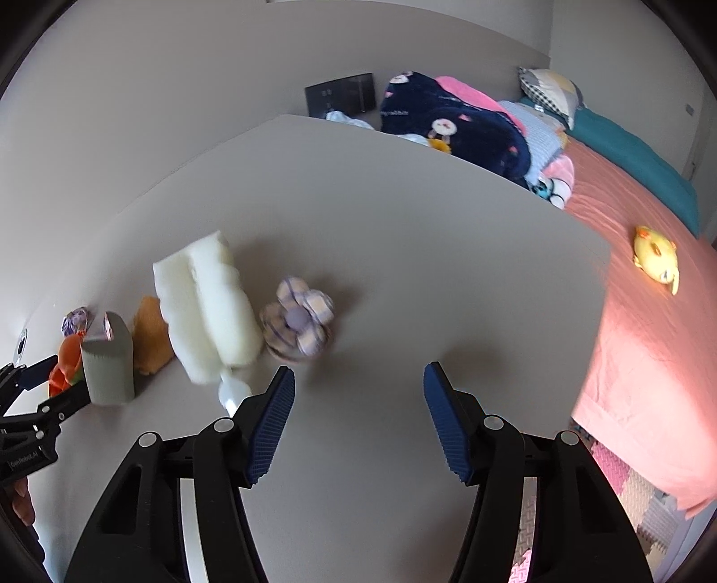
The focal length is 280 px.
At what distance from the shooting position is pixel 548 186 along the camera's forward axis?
0.543 meters

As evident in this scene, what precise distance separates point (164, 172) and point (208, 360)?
13.70 inches

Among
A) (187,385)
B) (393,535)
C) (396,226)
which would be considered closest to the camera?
(393,535)

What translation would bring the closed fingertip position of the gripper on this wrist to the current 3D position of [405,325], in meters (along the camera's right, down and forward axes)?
(0.024, -0.023, 0.017)

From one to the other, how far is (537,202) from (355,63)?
0.456 metres

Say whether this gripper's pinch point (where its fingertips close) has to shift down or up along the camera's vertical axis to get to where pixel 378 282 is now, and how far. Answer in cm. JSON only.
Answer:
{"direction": "up", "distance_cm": 4.7}

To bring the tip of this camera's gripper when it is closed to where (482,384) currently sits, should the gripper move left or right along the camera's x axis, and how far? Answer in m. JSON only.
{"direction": "right", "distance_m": 0.061}

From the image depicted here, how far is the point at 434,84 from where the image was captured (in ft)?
1.290

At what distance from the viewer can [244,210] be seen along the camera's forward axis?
217 millimetres

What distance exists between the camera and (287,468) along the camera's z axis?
10.7 cm

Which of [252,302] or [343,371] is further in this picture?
[252,302]

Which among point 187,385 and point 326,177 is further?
point 326,177

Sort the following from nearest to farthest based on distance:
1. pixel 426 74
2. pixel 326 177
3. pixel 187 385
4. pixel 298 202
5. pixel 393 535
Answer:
pixel 393 535
pixel 187 385
pixel 298 202
pixel 326 177
pixel 426 74

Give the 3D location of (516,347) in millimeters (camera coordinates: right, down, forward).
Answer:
(87, 26, 133)

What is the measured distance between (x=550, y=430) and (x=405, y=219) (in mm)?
168

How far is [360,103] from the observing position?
462 mm

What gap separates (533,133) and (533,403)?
0.823 metres

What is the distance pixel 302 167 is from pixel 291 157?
0.032 metres

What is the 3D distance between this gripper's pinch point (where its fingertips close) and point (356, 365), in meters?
0.008

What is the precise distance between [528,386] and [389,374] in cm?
7.5

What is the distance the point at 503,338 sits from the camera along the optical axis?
0.448ft

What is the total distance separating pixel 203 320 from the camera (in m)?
0.118

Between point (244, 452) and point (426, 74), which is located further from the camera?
point (426, 74)

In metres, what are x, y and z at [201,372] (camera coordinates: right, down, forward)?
(-0.072, 0.033, 0.108)

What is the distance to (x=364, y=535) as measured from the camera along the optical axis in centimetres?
8.8

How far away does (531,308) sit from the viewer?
146mm

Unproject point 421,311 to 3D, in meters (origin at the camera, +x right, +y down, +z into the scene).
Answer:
(0.034, 0.006, 0.150)
